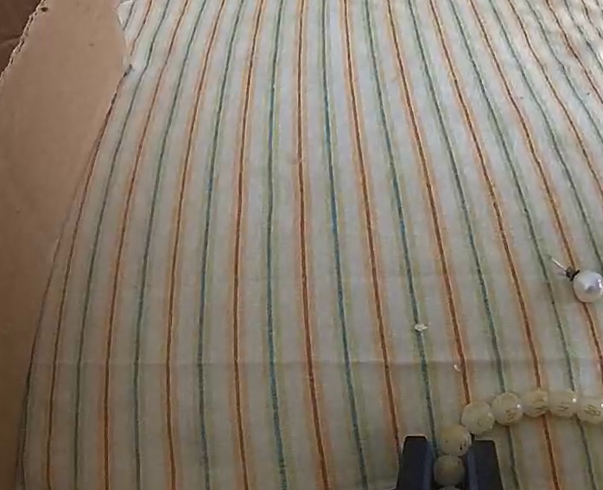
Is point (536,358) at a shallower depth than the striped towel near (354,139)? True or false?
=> true
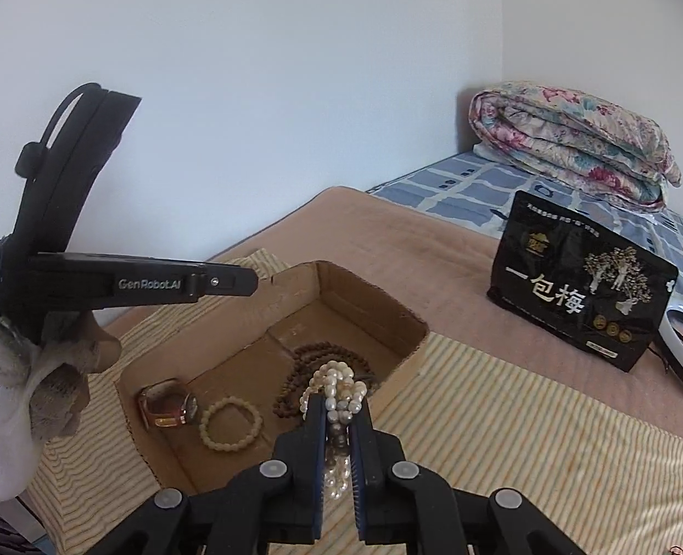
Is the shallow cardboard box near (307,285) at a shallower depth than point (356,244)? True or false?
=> true
